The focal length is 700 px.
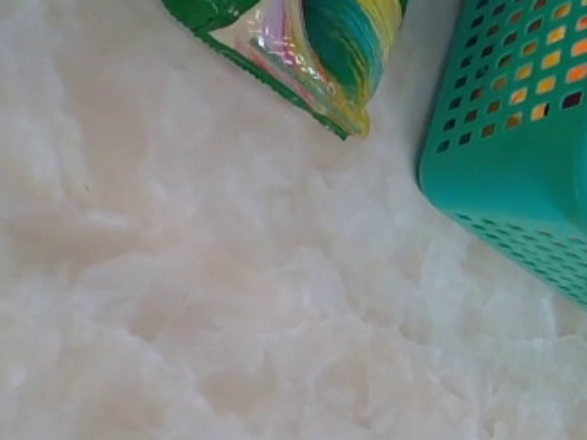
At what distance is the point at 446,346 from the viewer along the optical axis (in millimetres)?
328

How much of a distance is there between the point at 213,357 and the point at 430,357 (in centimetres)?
11.7

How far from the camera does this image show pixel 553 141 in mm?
240

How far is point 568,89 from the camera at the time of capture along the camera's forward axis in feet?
0.792

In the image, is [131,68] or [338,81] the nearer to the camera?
[131,68]

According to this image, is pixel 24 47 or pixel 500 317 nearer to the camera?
pixel 24 47

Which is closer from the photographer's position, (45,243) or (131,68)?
(45,243)

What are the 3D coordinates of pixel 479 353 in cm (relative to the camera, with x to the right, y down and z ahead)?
(9.0, 6.5, 34.2)

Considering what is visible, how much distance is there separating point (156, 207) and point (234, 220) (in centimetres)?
3.2

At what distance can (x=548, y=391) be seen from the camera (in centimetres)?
37.9

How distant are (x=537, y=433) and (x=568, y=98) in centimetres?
20.4

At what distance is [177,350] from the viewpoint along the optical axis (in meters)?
0.240

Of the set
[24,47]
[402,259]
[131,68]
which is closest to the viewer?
[24,47]

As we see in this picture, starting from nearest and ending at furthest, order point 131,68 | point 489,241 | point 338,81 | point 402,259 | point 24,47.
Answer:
1. point 24,47
2. point 131,68
3. point 338,81
4. point 402,259
5. point 489,241

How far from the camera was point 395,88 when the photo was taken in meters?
0.313

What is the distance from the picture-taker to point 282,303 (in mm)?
269

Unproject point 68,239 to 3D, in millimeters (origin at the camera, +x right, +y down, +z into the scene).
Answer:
(-70, 6, 218)

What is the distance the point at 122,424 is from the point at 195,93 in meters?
0.116

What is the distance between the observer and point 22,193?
0.209 meters

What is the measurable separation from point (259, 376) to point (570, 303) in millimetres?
214

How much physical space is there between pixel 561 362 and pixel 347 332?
16.2 cm

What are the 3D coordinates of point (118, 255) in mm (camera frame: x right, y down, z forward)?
(-57, 12, 228)

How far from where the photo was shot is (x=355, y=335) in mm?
292
